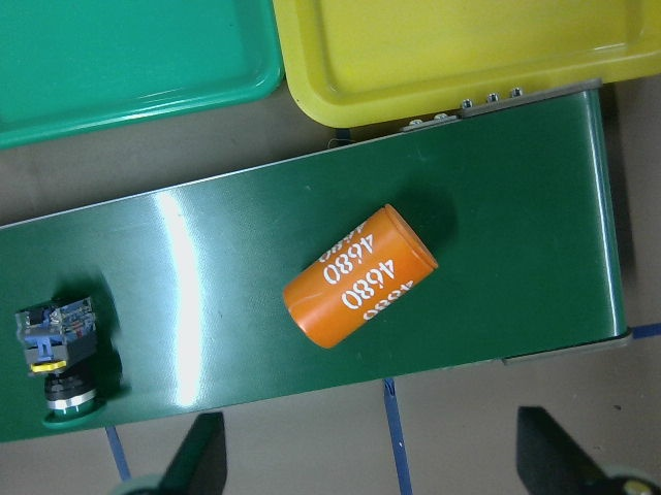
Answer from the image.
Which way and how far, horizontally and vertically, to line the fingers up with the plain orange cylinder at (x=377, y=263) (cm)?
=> Depth aside, aligning with the plain orange cylinder at (x=377, y=263) needs a move of 1.1 cm to the right and 3.9 cm up.
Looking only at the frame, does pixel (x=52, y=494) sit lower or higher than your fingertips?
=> Pixel (x=52, y=494) is lower in the frame.
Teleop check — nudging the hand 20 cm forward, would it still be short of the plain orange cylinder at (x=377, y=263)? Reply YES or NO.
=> NO
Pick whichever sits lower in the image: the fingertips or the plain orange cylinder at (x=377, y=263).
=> In the image, the fingertips appear lower than the plain orange cylinder at (x=377, y=263).
